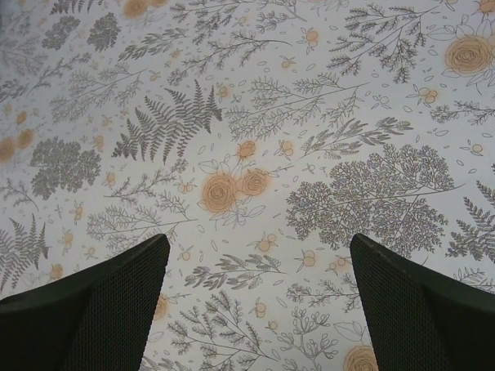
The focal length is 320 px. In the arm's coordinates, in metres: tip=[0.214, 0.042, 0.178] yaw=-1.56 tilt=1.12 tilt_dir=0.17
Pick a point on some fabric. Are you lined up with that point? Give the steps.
Fabric: at (258, 131)
Spot straight below the gripper: (316, 256)
Gap right in the image ≈ -0.059 m
Gap up in the image ≈ 0.135 m
Image right, in the arm's axes = (cos(yaw), sin(yaw)) = (cos(-1.56), sin(-1.56)) = (0.011, -1.000)
Image up, in the arm's axes = (-sin(yaw), cos(yaw)) = (1.000, 0.011)
Move = gap right · image right + gap up · image up = -0.059 · (0.011, -1.000) + 0.135 · (1.000, 0.011) = (0.134, 0.060) m
Target = tip + move = (0.214, 0.042) + (0.134, 0.060) = (0.348, 0.102) m
Distance to move = √(0.134² + 0.060²) = 0.147 m
Lined up (within 0.02 m)? 0.147 ≥ 0.02, so no
